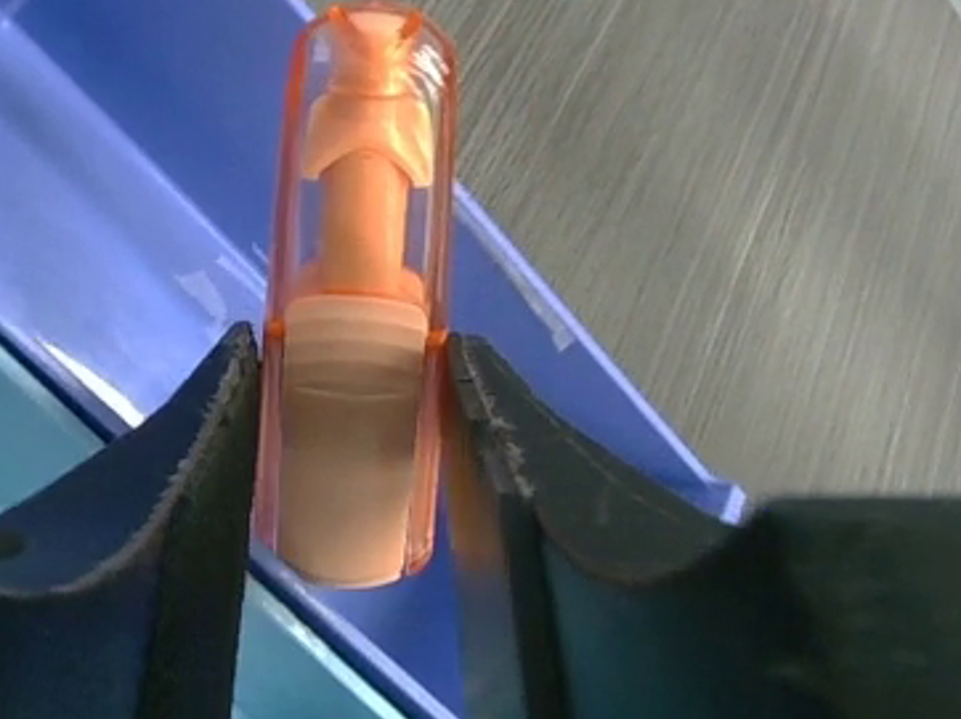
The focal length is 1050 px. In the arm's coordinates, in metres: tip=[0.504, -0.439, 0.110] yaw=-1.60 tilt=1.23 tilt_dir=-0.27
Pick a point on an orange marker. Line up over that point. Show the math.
Orange marker: at (359, 277)
Where the gripper would land: (358, 342)
Gap right in the picture ~ -0.010 m
Gap up in the picture ~ 0.006 m
Picture right, in the arm's axes = (cos(yaw), sin(yaw)) = (cos(-1.60), sin(-1.60)) = (-0.029, -1.000)
Picture up, in the arm's axes = (-sin(yaw), cos(yaw)) = (1.000, -0.029)
Move = gap right * picture right + gap up * picture up = -0.010 * (-0.029, -1.000) + 0.006 * (1.000, -0.029) = (0.006, 0.010) m
New position = tip + move = (0.504, -0.439) + (0.006, 0.010) = (0.510, -0.429) m
Distance to move = sqrt(0.006**2 + 0.010**2) = 0.012 m
Lined up before moving (within 0.02 m)? 0.012 < 0.02, so yes
